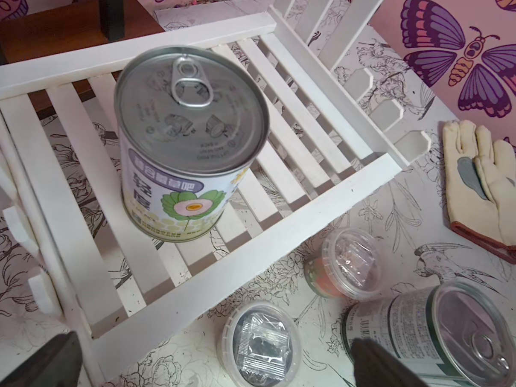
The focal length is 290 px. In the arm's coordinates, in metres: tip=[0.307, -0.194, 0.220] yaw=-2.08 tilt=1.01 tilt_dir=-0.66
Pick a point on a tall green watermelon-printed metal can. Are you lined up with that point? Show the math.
Tall green watermelon-printed metal can: pixel (441, 327)
Going straight down, the gripper lands at: (165, 362)
Offset right in the picture ≈ 0.203 m
Offset up in the picture ≈ 0.020 m
Picture right, in the arm's axes = (cos(yaw), sin(yaw)) = (cos(-2.08), sin(-2.08)) = (-0.487, -0.873)
Picture up, in the arm's axes = (-sin(yaw), cos(yaw)) = (0.873, -0.487)
Move = offset right * picture right + offset up * picture up = 0.203 * (-0.487, -0.873) + 0.020 * (0.873, -0.487) = (-0.081, -0.187) m
Goal = tip + move = (0.307, -0.194) + (-0.081, -0.187) = (0.226, -0.381) m
Length of the move = sqrt((-0.081)^2 + (-0.187)^2) = 0.204 m
Lined up (within 0.02 m)? 0.204 >= 0.02, so no
